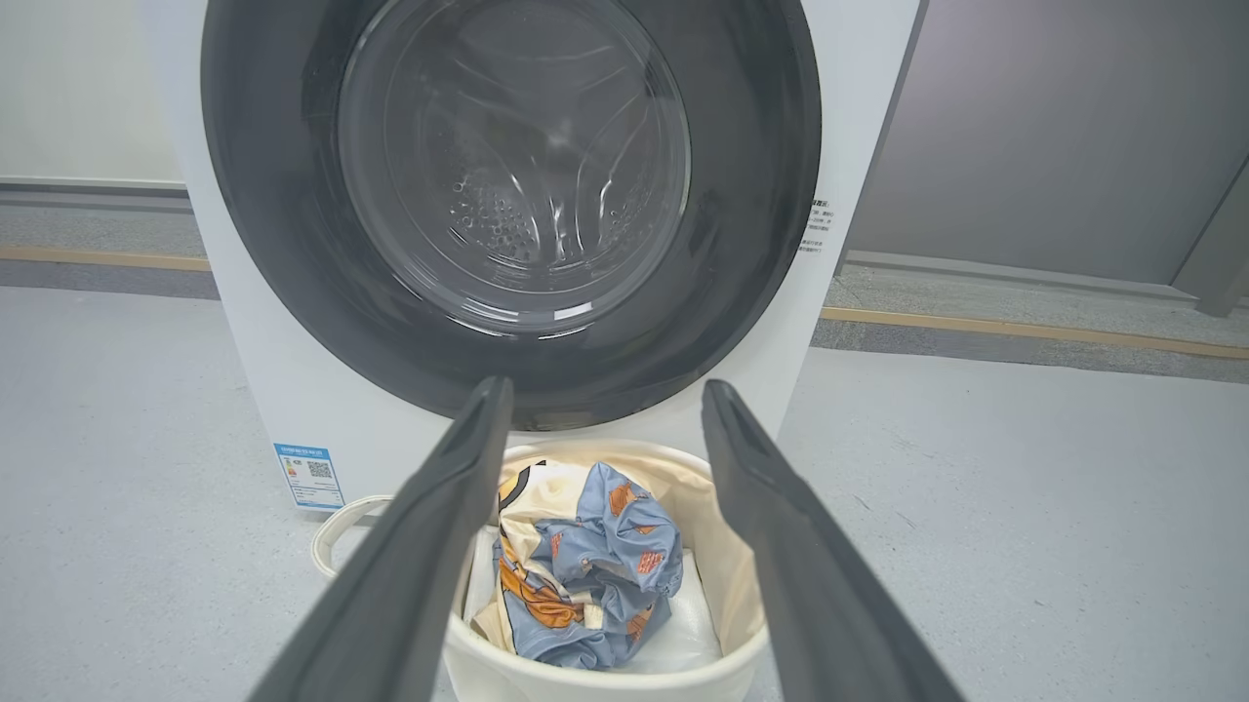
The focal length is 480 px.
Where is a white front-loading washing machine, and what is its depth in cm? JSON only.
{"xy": [527, 188], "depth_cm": 45.3}
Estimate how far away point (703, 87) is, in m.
0.362
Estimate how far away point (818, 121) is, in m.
0.358
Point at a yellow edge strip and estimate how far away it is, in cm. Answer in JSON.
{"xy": [982, 325], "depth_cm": 122.9}
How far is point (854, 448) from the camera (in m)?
0.906
